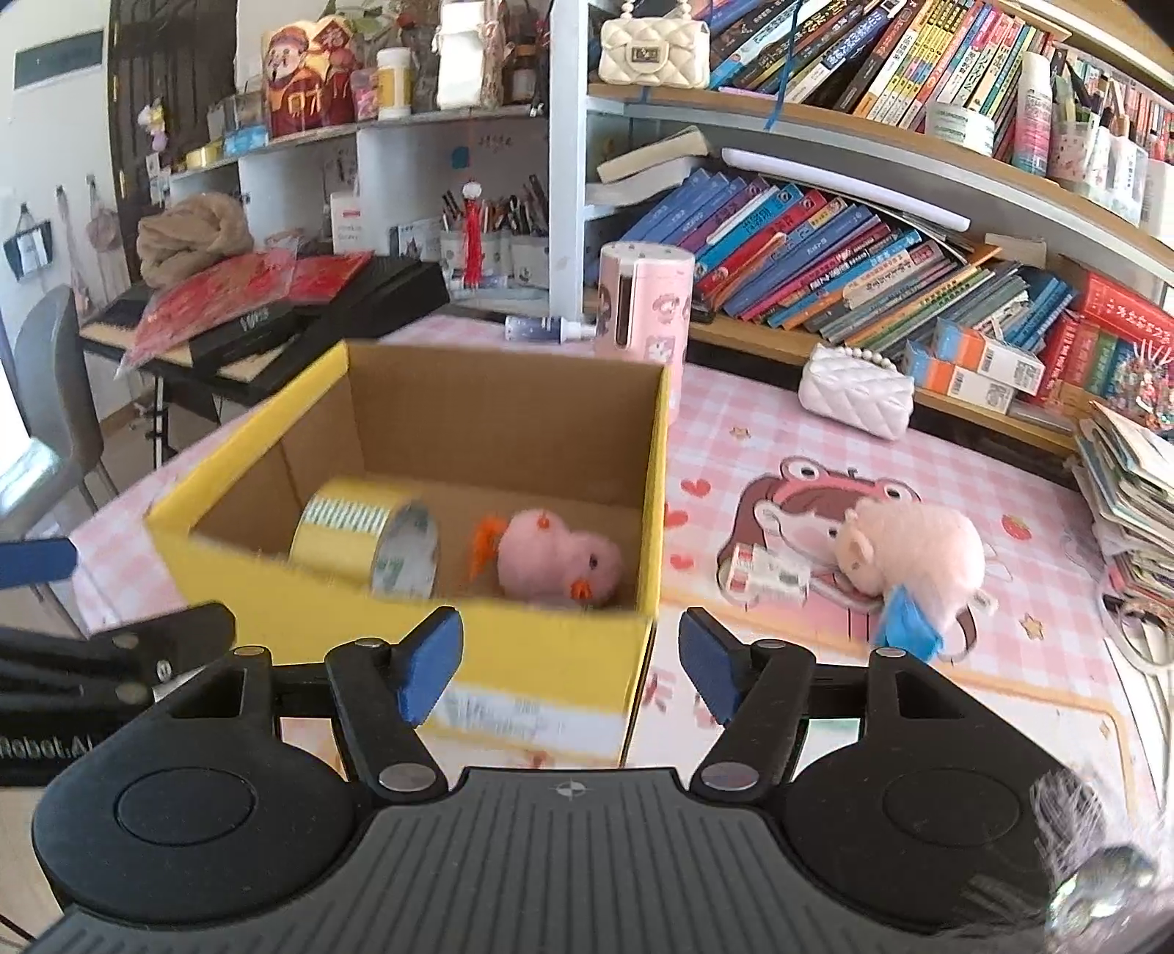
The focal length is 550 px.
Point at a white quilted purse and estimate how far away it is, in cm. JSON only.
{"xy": [850, 385], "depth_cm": 49.1}
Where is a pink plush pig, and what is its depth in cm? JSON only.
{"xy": [923, 548], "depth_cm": 28.7}
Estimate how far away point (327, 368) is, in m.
0.349
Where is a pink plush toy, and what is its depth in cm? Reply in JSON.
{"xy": [548, 564], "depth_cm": 30.1}
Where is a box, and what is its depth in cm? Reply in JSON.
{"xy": [467, 428], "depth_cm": 39.2}
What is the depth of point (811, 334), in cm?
63.8
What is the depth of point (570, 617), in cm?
17.9
